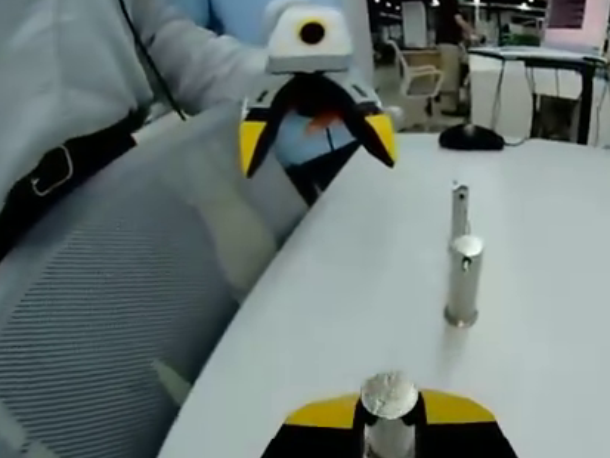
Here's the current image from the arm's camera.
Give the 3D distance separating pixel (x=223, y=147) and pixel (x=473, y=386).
Roughly 0.311 metres in a straight line.
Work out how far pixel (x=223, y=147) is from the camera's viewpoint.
Maybe 0.320 metres.
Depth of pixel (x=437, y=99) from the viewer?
It's 2.825 metres away.
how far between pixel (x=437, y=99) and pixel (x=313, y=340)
Estimated: 3.255 metres.
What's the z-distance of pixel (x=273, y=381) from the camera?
The camera is 0.194 metres from pixel (x=273, y=381).
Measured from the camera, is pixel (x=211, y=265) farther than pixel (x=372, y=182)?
No
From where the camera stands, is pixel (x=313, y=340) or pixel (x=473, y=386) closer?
Pixel (x=473, y=386) is in front.
